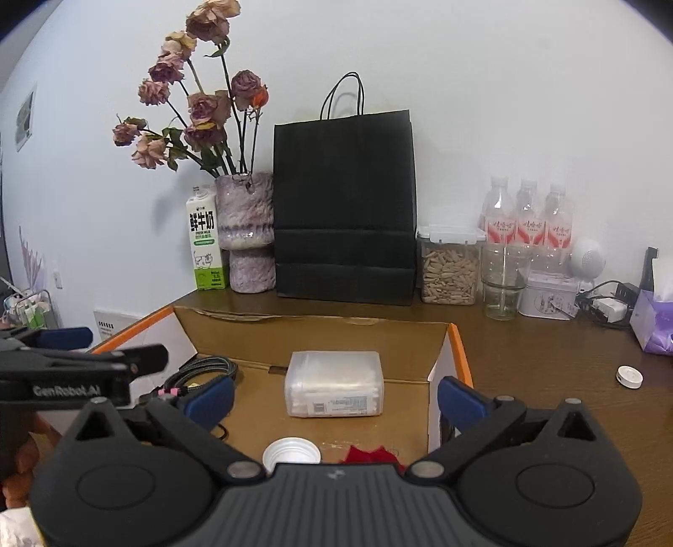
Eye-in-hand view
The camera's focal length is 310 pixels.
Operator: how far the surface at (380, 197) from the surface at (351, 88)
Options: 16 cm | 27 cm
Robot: 27 cm
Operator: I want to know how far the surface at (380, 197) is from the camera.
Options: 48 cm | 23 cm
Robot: 48 cm
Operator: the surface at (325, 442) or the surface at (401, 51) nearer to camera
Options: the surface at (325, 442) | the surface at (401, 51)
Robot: the surface at (325, 442)
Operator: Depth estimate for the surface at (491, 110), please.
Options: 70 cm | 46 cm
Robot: 46 cm
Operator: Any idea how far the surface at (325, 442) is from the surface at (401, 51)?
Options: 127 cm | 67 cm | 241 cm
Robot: 67 cm
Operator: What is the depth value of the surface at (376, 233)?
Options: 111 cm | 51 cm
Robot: 51 cm
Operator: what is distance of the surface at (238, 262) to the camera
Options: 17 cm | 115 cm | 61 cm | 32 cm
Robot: 61 cm
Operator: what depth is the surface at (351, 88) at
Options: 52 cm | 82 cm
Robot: 52 cm
